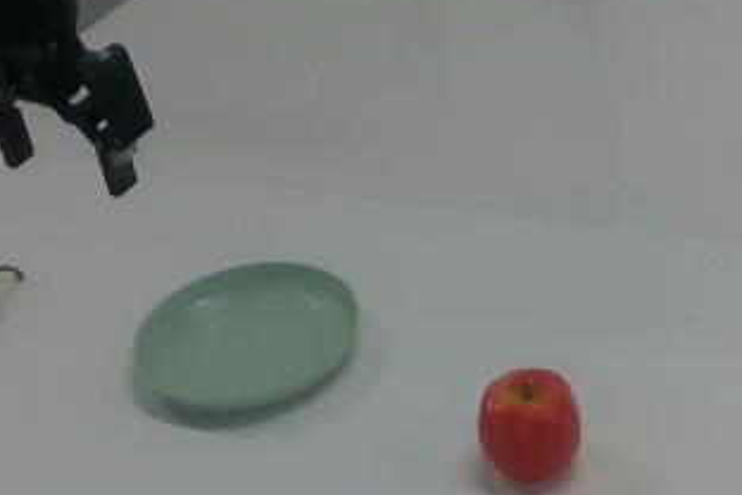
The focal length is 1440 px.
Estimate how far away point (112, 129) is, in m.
0.883
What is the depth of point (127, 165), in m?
0.918
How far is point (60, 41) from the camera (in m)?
0.869
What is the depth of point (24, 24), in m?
0.850
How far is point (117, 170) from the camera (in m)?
0.915
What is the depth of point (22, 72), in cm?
88.5
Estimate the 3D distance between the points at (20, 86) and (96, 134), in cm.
6.1
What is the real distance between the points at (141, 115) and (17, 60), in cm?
8.4
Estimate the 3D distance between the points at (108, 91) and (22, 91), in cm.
7.7
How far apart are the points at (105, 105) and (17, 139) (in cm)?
12.5
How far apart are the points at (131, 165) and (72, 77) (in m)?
0.071
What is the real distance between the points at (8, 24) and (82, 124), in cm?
8.0
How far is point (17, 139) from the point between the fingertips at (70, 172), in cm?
4.6
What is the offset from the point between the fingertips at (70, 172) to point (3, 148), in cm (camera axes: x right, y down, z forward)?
-4.5, -1.6, 0.5
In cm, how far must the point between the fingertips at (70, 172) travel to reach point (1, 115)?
5.8
